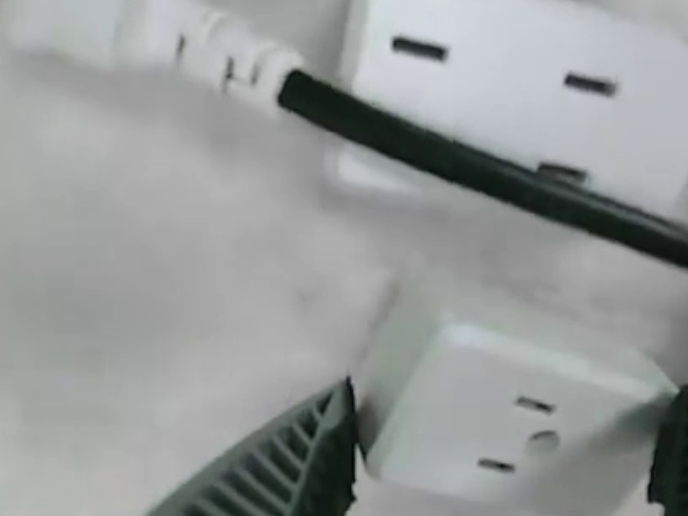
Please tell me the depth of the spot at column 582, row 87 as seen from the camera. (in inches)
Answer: 3.4 in.
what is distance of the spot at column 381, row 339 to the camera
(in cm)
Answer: 12.0 cm.
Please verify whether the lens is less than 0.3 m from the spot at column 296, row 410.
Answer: Yes.
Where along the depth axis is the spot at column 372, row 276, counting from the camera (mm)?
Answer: 117 mm.
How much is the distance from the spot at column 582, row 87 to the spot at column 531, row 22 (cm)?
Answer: 1.0 cm.
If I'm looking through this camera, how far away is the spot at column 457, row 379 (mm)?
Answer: 107 mm.
